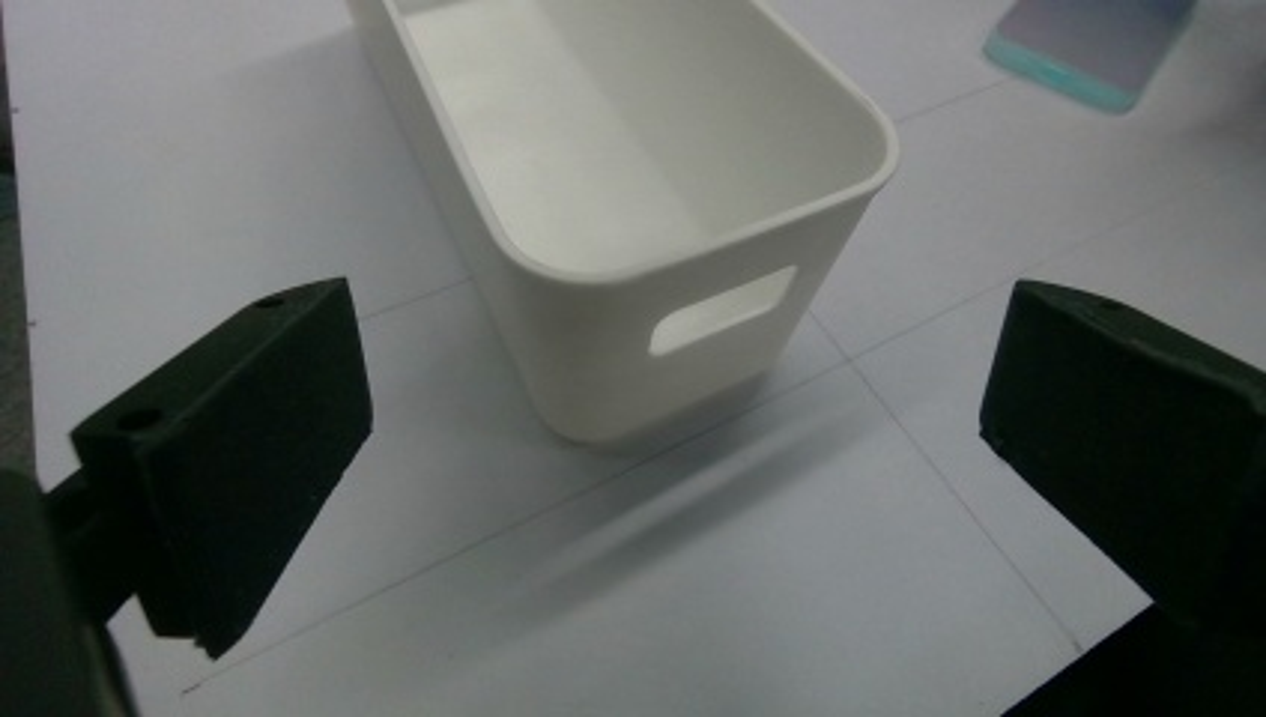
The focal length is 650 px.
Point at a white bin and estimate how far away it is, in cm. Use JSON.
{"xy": [658, 156], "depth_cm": 26.8}
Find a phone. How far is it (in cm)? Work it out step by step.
Position in the image: (1088, 46)
Endpoints: (986, 56), (1162, 56)
Span in the image = 1162 − 986 = 176 px
Physical span ≈ 9.3 cm
Distance = focal length × physical span ÷ span in the image = 650 × 9.3 ÷ 176 = 34.3 cm
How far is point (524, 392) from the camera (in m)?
0.219
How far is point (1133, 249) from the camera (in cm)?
26.2
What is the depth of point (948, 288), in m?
0.248
